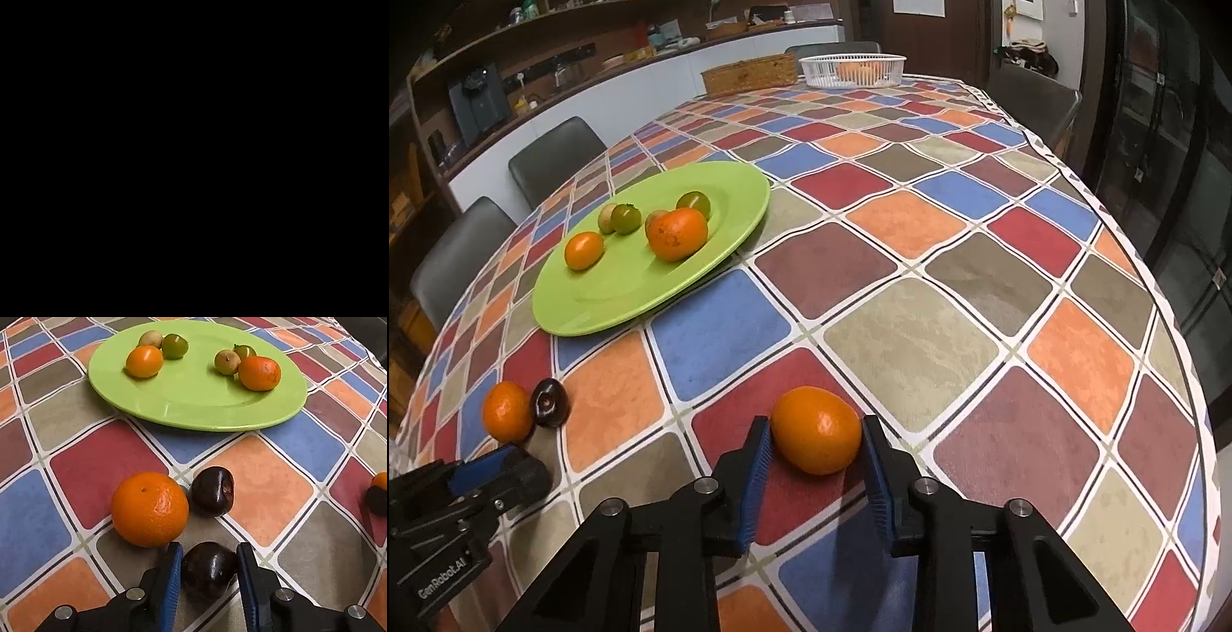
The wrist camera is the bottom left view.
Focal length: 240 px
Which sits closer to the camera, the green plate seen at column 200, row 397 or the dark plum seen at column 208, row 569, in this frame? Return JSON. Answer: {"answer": "dark plum"}
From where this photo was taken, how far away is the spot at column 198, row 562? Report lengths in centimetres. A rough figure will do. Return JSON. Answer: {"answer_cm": 11}
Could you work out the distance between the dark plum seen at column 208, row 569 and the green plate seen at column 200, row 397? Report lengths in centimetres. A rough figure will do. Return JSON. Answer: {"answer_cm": 15}
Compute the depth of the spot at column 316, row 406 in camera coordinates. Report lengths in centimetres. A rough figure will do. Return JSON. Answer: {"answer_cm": 23}
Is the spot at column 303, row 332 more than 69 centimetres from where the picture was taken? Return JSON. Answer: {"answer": false}
